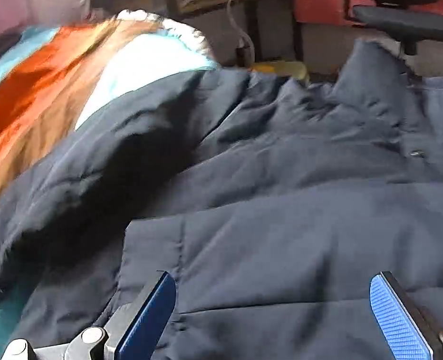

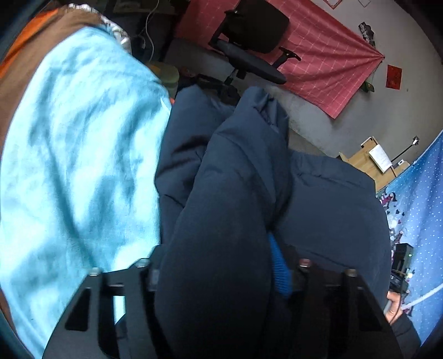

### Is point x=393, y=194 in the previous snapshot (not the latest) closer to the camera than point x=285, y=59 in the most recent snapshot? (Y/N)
Y.

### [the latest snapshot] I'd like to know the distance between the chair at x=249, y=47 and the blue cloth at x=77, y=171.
141.7 cm.

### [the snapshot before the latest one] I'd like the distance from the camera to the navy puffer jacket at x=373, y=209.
17.2 cm.

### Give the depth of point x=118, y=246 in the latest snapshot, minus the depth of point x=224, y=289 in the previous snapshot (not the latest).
-4.1 cm.

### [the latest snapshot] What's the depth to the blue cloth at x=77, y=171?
9.8 cm.

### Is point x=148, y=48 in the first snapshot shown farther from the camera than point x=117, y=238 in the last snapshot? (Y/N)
Y.

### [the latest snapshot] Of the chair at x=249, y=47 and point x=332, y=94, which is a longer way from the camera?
Point x=332, y=94.

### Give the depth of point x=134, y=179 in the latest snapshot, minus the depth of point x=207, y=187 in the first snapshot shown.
-8.9 cm.

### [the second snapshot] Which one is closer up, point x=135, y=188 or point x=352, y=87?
Point x=135, y=188.

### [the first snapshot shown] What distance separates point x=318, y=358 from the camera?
10.9 cm.

